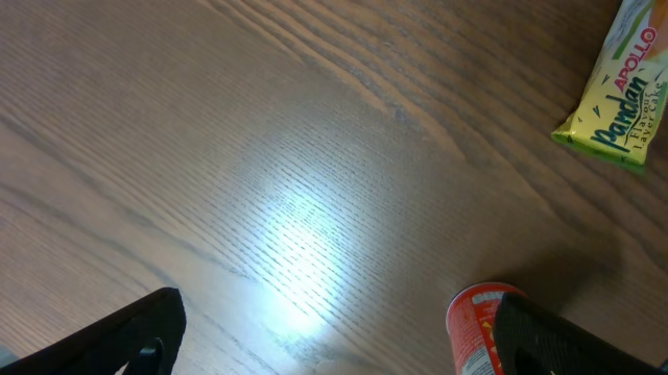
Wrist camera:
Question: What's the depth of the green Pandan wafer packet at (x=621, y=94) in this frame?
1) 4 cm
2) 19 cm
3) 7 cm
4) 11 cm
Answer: 2)

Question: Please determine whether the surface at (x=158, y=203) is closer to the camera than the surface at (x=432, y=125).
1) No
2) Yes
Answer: 1)

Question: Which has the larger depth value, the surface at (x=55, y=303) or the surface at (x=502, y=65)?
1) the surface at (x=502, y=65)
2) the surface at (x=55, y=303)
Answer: 2)

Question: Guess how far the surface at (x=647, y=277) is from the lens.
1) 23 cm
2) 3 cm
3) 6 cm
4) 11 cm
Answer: 1)

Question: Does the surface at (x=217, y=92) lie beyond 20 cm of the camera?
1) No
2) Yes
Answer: 2)

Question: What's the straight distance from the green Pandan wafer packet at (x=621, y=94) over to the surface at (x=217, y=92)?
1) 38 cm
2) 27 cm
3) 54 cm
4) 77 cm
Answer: 2)

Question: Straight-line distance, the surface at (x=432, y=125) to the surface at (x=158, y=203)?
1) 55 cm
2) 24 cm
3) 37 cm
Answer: 2)

